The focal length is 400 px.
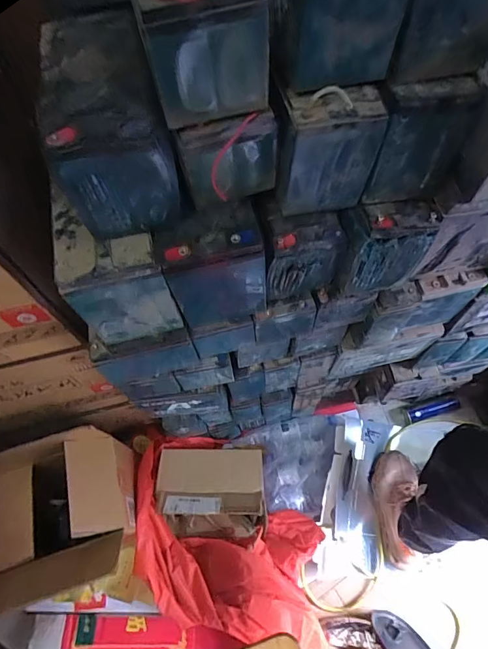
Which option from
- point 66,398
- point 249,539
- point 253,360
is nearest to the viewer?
point 253,360

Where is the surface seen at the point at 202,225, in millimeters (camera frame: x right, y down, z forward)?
(-47, -114, 456)

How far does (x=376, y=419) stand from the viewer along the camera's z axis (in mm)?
1182

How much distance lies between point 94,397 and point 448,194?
30.99 inches

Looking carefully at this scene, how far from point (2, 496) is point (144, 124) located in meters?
0.90

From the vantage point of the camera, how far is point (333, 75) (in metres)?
0.38

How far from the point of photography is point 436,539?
0.80 m

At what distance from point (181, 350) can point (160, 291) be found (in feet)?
0.50

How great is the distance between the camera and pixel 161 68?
1.082 ft

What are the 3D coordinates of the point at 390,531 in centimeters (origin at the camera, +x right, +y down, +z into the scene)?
(38.4, 54.2, 102.1)

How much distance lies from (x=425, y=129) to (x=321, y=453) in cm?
88.8

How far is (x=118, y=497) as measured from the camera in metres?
0.86

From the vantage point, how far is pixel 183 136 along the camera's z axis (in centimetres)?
37.9

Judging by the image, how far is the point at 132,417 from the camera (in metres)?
1.06

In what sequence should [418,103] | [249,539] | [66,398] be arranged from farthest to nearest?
[249,539] > [66,398] > [418,103]

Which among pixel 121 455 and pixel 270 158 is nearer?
pixel 270 158

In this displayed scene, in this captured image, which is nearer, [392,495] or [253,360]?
[253,360]

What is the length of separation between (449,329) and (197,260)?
1.958 ft

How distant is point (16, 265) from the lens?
0.49m

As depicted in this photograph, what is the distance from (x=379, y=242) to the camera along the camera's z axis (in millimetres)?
501

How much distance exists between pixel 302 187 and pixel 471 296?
426 mm

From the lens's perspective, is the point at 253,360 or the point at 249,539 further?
the point at 249,539

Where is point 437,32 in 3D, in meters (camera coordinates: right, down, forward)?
(0.181, -0.273, 0.372)
